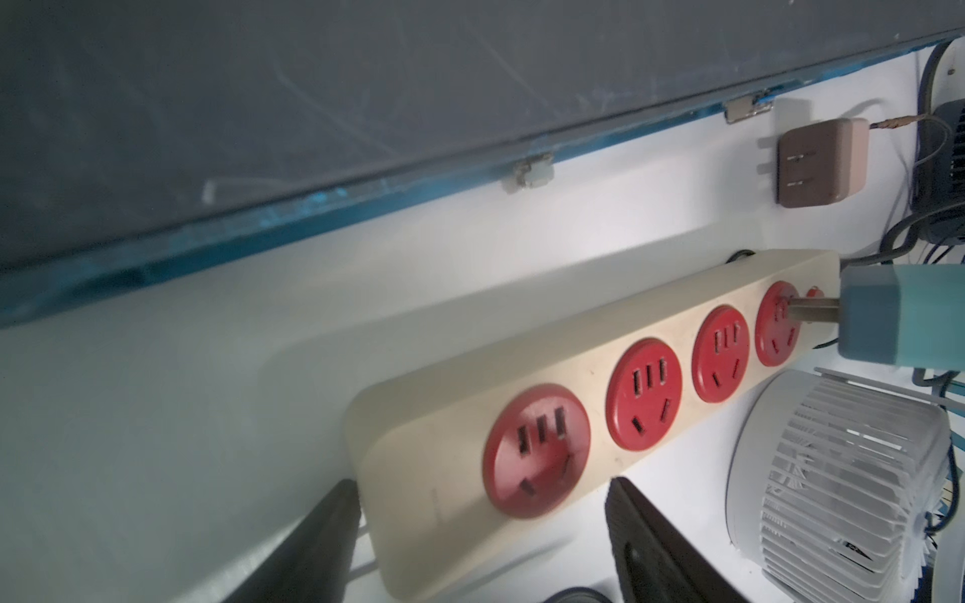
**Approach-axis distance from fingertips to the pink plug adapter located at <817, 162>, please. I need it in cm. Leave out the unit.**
13.3

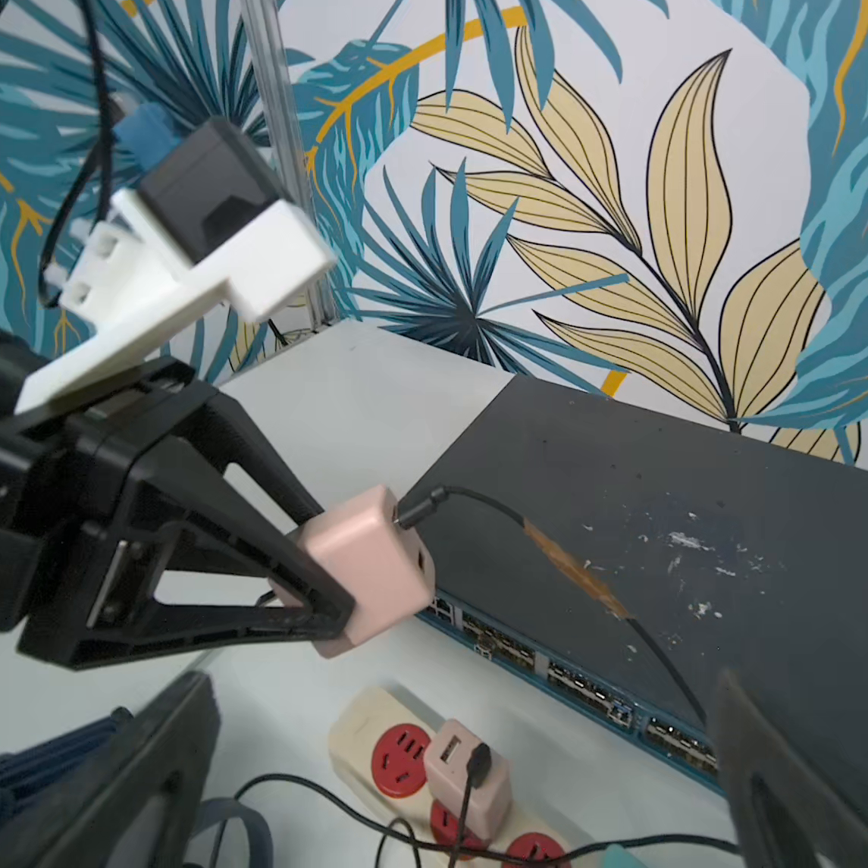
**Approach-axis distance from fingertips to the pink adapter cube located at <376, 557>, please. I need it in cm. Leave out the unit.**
7.1

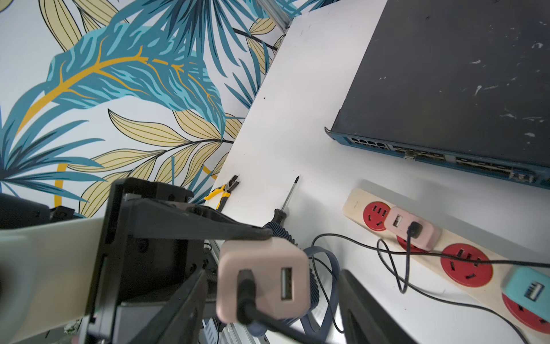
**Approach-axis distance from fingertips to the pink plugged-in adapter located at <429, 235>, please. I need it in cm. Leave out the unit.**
7.6

